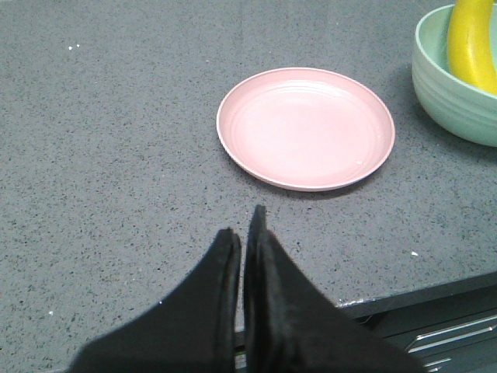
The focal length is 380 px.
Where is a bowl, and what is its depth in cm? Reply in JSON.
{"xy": [464, 109], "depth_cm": 37.1}
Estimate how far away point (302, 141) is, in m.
0.439
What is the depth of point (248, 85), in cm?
47.8
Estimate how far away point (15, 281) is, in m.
0.332
